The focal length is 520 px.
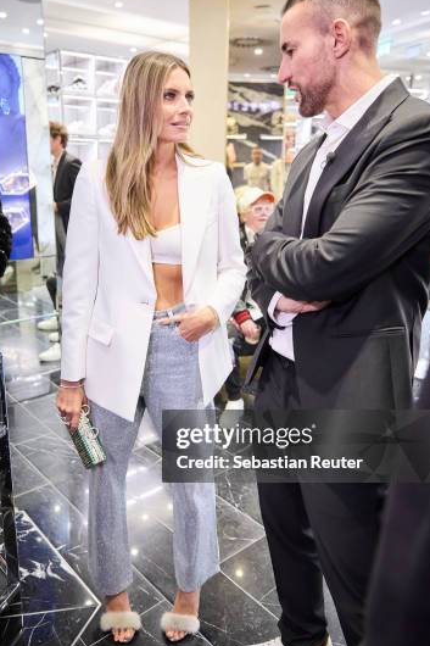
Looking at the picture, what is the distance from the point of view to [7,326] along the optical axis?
215 inches

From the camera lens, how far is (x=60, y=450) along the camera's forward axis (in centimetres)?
312

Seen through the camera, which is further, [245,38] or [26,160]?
[26,160]

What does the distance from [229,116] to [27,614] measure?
3156 millimetres

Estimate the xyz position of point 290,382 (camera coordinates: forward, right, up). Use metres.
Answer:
(1.42, 0.21, -0.16)

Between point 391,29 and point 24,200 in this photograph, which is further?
point 391,29

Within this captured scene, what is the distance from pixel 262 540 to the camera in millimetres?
2344

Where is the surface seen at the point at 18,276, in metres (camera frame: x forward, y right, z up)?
(5.47, -2.04, 0.49)

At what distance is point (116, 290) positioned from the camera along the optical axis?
1575 mm

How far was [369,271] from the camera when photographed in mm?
1150

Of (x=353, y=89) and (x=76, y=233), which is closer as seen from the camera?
(x=353, y=89)

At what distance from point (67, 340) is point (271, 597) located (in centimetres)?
126

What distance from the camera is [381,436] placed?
1.21m

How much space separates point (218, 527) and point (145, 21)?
8.92m

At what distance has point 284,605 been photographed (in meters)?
1.63

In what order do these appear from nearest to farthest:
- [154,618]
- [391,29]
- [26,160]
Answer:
[154,618]
[26,160]
[391,29]

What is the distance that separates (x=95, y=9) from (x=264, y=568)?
8.60 meters

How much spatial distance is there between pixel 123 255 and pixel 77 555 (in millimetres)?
1411

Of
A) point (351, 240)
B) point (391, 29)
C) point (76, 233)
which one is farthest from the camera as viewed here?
point (391, 29)

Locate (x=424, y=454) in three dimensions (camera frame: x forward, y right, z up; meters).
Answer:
(0.47, 0.19, -0.12)

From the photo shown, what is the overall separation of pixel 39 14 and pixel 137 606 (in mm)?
3981

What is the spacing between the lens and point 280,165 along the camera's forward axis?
13.5 feet

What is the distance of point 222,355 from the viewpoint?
1.77 metres
